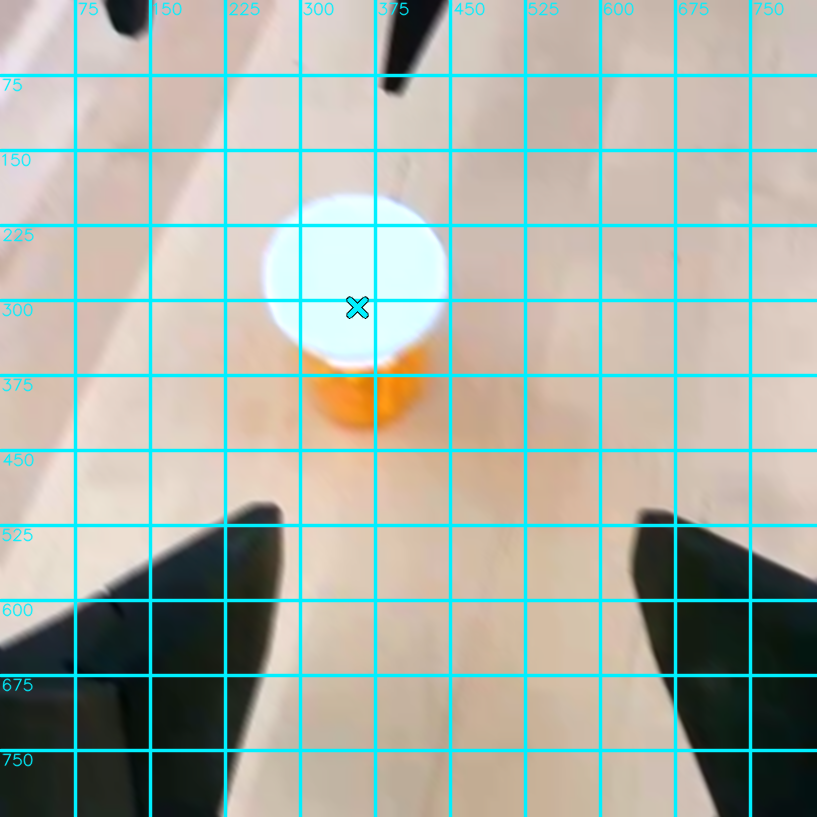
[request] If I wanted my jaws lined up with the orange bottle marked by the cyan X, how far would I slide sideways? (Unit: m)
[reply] left by 0.02 meters
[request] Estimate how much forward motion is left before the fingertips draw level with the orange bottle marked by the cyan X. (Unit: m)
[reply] 0.08 meters
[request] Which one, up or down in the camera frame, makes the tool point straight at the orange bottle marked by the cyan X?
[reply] up
